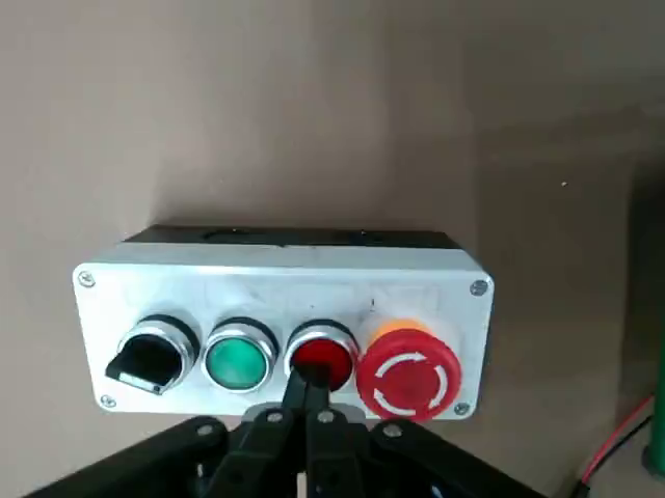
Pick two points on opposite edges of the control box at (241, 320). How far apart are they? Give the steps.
Physical size: about 16.8 cm
Endpoints: (80, 317), (487, 327)
Size in the image = sqrt((487 - 80)^2 + (327 - 317)^2) = 407 px
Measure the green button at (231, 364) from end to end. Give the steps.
Physical size: about 2.3 cm
Endpoints: (206, 364), (265, 364)
Size in the image = 265 - 206 = 59 px
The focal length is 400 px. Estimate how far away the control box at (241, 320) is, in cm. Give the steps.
Distance from the camera = focal length * physical size / size in the image = 400 * 16.8 / 407 = 16.5 cm
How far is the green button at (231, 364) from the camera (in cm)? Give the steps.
Distance from the camera = focal length * physical size / size in the image = 400 * 2.3 / 59 = 15.6 cm
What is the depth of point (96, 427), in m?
0.261
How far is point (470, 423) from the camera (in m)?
0.258
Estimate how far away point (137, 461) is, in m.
0.091
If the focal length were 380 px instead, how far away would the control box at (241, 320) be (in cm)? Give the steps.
Distance from the camera = focal length * physical size / size in the image = 380 * 16.8 / 407 = 15.7 cm
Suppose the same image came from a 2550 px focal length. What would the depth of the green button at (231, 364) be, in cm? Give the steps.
Distance from the camera = focal length * physical size / size in the image = 2550 * 2.3 / 59 = 99.4 cm
